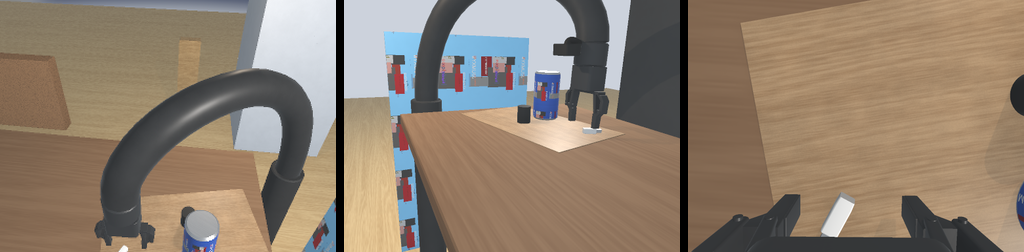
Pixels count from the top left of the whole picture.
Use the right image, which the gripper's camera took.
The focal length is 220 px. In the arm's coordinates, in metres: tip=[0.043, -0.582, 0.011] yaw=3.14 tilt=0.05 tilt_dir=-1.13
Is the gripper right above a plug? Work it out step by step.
Plug: at (837, 216)
Spot straight below the gripper: (851, 194)
Gap right in the picture ≈ -0.010 m
Gap up in the picture ≈ -0.011 m
Picture right, in the arm's axes = (cos(yaw), sin(yaw)) = (cos(3.14), sin(3.14)) = (-1.000, 0.002)
Picture up, in the arm's axes = (-sin(yaw), cos(yaw)) = (-0.002, -1.000)
Move = gap right × picture right + gap up × picture up = -0.010 × (-1.000, 0.002) + (-0.011) × (-0.002, -1.000) = (0.010, 0.011) m
Target = tip + move = (0.043, -0.582) + (0.010, 0.011) = (0.053, -0.571) m
Length of the move = √(0.010² + 0.011²) = 0.015 m
Lined up (within 0.02 m)? 0.015 < 0.02, so yes
